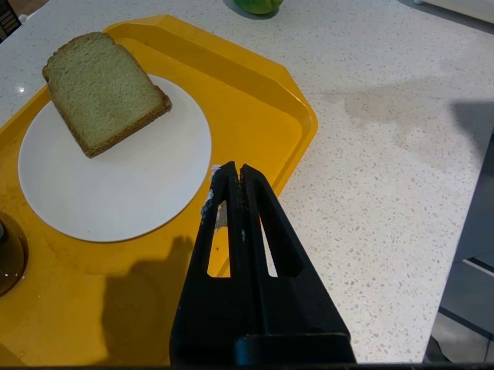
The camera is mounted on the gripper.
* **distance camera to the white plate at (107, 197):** 34.2 centimeters
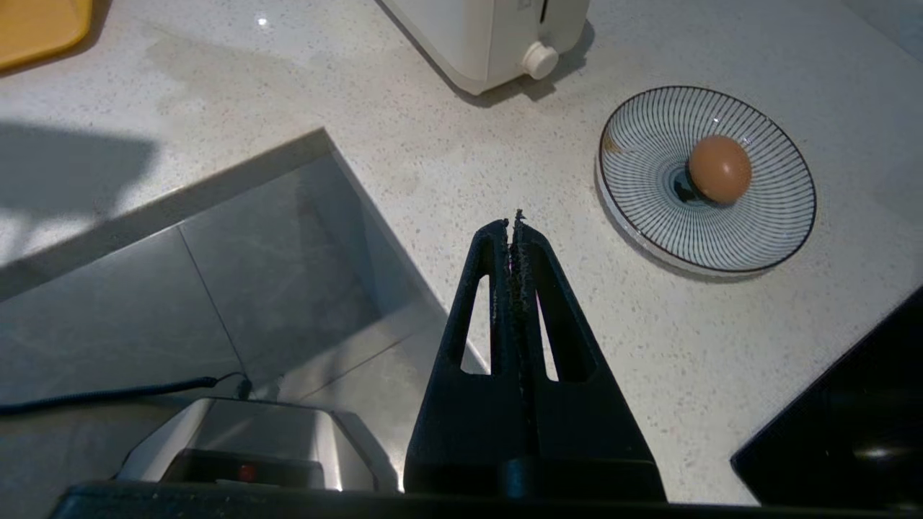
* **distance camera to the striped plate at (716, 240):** 37.1 centimeters
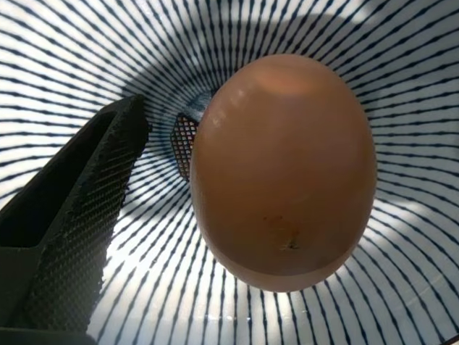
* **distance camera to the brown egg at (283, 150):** 9.6 centimeters
